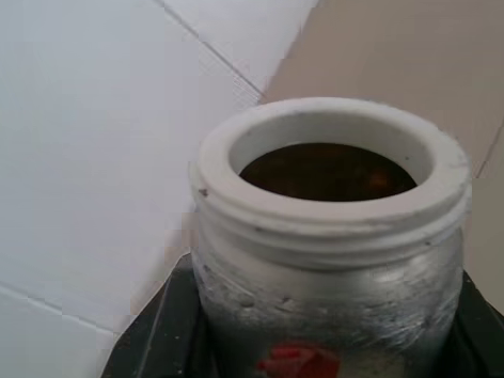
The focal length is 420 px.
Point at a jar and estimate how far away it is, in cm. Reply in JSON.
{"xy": [356, 280], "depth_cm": 5.4}
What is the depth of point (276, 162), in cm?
7.0
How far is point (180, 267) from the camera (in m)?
0.08
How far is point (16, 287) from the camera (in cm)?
51.9
